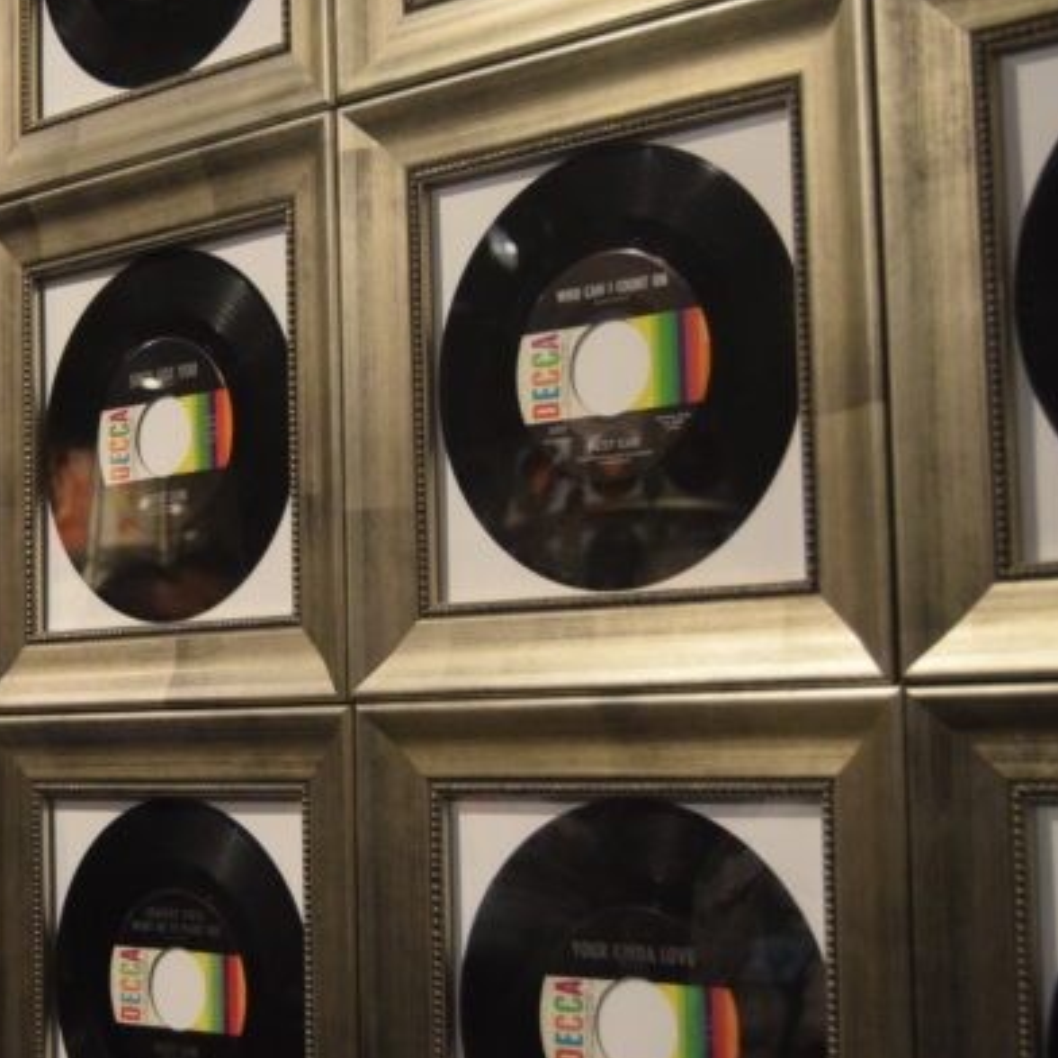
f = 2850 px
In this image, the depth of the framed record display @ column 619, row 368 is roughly 1108 mm.
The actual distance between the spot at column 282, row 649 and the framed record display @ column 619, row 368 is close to 194 mm.
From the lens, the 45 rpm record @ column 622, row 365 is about 1108 mm away.
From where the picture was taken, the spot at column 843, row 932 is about 1037 mm away.
